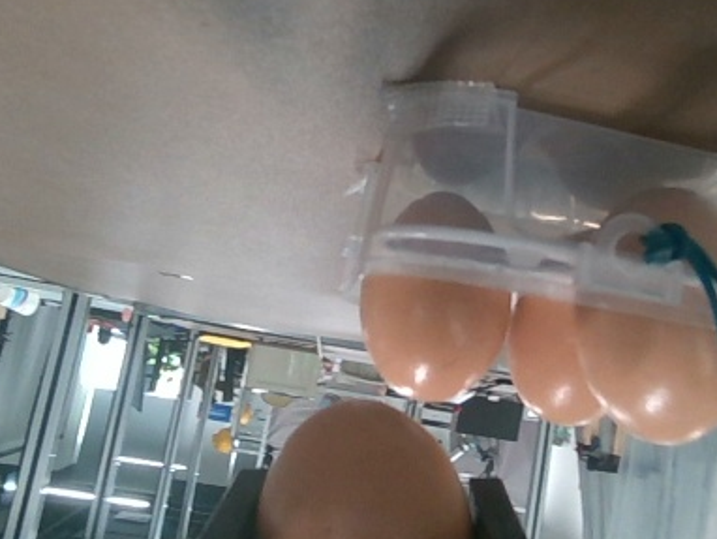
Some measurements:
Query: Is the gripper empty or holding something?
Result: The gripper is holding a brown egg.
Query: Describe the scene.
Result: The view appears upside down, with a pale surface across the top and a room with metal frames and equipment below. A clear plastic carton holding brown eggs is on the right. Another brown egg is at the bottom, between the dark jaws of the gripper.
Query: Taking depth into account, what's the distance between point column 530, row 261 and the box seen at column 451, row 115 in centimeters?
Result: 3.3
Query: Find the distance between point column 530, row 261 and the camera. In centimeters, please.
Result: 14.1
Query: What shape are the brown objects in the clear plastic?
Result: They are oval, with smooth rounded ends.
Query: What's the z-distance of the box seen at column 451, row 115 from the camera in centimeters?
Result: 14.5
